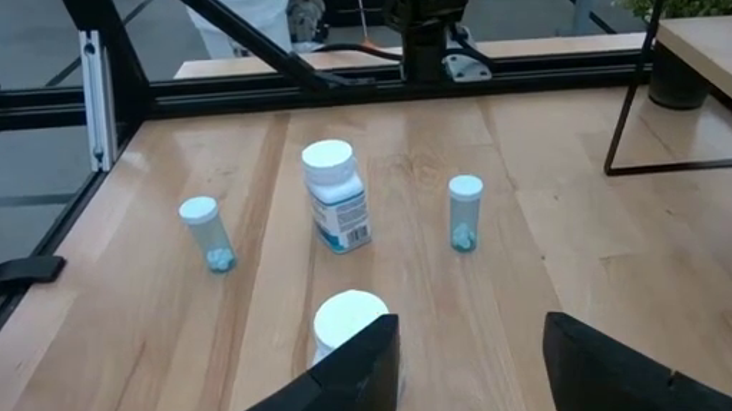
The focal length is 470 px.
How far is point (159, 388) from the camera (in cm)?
30.6
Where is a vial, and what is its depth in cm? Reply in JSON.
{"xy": [199, 212], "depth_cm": 34.4}
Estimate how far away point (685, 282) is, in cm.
36.3
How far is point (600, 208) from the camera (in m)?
0.43
